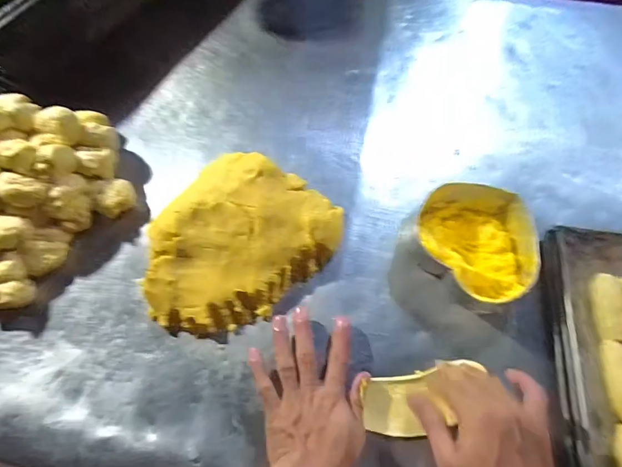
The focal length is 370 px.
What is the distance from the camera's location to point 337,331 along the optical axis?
0.44 meters

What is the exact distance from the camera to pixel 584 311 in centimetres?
45.1

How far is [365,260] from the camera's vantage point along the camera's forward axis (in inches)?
19.67

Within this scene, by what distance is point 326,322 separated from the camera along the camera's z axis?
467 mm

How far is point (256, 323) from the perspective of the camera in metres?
0.47

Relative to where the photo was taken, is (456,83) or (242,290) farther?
(456,83)

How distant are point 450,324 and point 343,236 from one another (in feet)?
0.58

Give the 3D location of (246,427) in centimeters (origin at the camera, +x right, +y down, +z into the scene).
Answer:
(-7.1, 21.4, 41.1)

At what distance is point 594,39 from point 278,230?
689 millimetres

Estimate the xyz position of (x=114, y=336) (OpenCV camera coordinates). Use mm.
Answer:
(-244, 128, 463)

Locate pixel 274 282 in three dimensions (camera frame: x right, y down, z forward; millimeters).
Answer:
(-46, 61, 463)

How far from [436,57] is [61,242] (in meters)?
0.67

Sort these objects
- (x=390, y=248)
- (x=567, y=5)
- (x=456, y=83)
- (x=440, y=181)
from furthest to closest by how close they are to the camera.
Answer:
(x=567, y=5)
(x=456, y=83)
(x=440, y=181)
(x=390, y=248)

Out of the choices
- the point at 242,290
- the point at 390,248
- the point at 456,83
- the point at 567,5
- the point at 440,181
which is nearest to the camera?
the point at 242,290

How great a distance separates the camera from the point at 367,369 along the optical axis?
439 mm

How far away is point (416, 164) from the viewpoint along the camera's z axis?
0.58 meters

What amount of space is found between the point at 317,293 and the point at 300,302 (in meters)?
0.03

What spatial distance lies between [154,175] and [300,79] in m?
0.29

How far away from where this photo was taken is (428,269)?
49.2cm

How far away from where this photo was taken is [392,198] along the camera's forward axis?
21.77 inches

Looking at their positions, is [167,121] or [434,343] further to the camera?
[167,121]

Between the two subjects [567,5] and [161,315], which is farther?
[567,5]

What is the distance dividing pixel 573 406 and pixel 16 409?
2.033 ft
